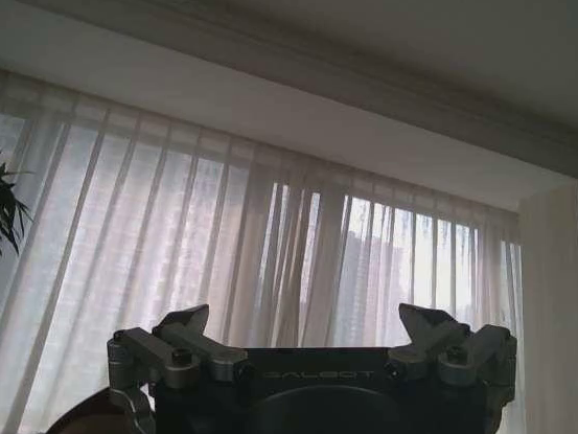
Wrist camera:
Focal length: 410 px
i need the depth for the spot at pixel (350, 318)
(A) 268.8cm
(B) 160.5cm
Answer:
A
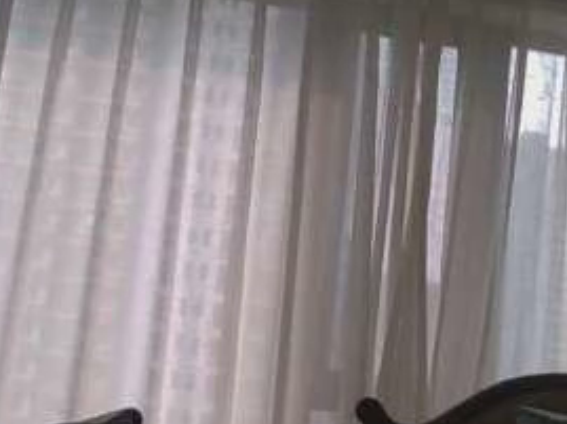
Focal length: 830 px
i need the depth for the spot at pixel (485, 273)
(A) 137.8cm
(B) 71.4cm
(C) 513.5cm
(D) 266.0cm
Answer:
D
